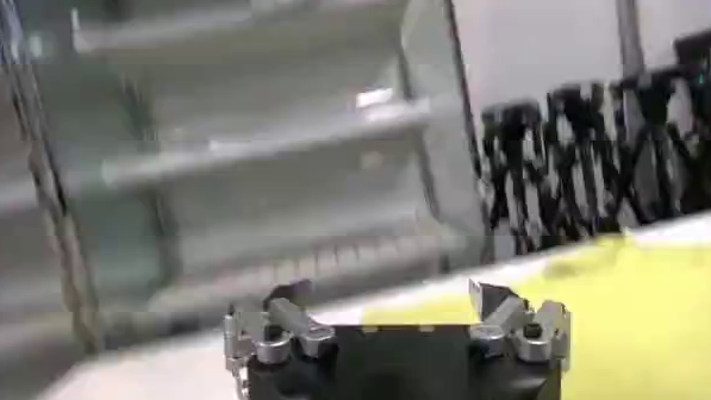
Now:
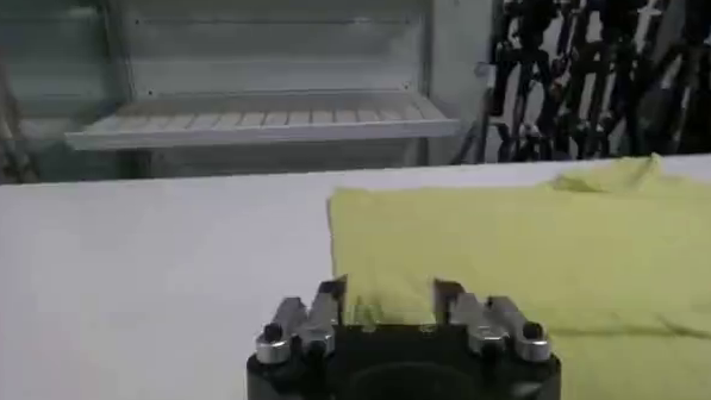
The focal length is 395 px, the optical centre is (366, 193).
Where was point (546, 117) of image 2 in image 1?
[546, 213]
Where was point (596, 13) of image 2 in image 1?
[562, 119]
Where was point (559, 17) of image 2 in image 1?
[528, 131]
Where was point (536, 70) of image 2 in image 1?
[525, 174]
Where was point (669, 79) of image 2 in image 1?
[653, 155]
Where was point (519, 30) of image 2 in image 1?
[501, 145]
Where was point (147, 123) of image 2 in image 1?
[197, 289]
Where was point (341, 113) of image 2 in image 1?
[362, 250]
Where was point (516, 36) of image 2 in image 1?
[500, 150]
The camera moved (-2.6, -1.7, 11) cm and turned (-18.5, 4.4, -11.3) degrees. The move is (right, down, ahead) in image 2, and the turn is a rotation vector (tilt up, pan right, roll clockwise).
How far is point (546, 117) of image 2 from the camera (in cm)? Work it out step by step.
Same point in image 1: (546, 213)
Lens distortion: small
Corrected for the turn = (546, 213) rotated by (18.5, -4.4, 11.3) degrees = (519, 117)
Disparity in x = 519 - 546 = -27 px
Pixels from centre = 519 - 366 = 153 px
Depth = (focal length · move right - pixels from centre · move ahead) / disparity = (395 · (-2.6) - 153 · 11) / (-27) = (-1027 - 1683) / (-27) = -2710 / (-27) = 100.4 cm
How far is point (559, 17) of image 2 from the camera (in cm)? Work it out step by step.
Same point in image 1: (528, 131)
Lens distortion: small
Corrected for the turn = (528, 131) rotated by (18.5, -4.4, 11.3) degrees = (530, 27)
Disparity in x = 530 - 559 = -29 px
Pixels from centre = 530 - 366 = 164 px
Depth = (focal length · move right - pixels from centre · move ahead) / disparity = (395 · (-2.6) - 164 · 11) / (-29) = (-1027 - 1804) / (-29) = -2831 / (-29) = 97.6 cm
